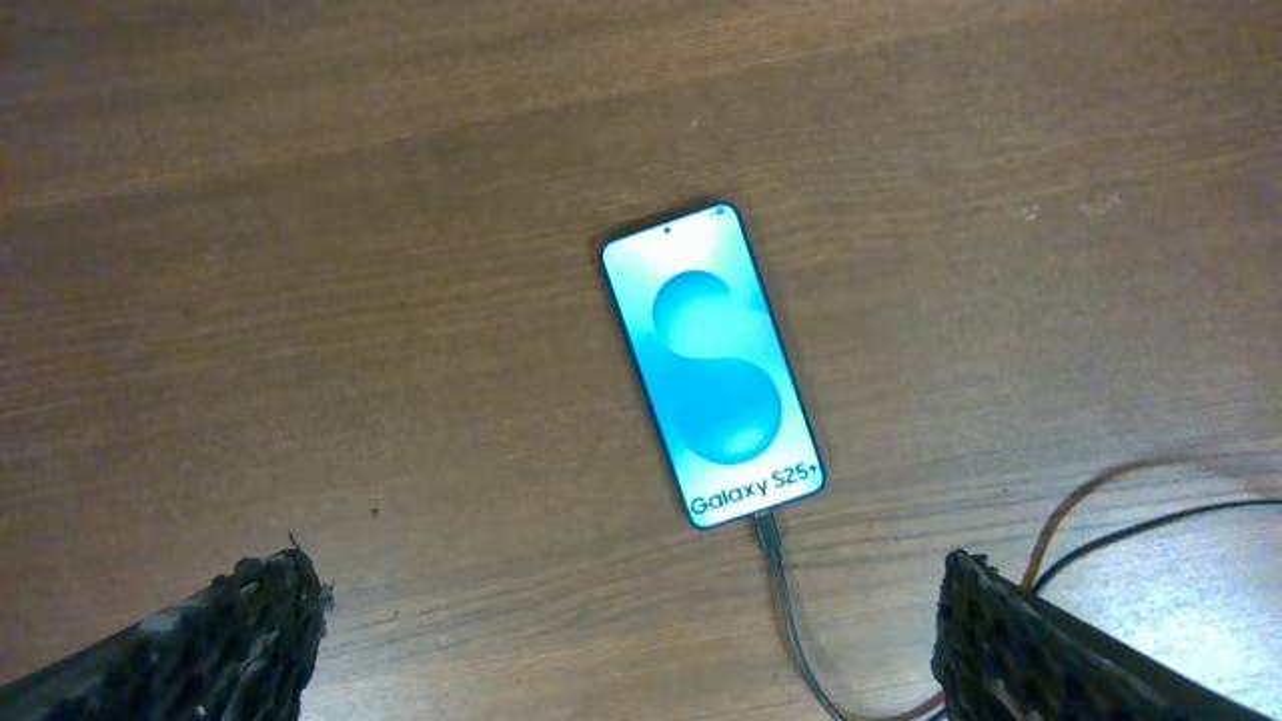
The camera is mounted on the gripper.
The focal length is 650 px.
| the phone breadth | 2.9 inches. |
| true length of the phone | 6.2 inches. |
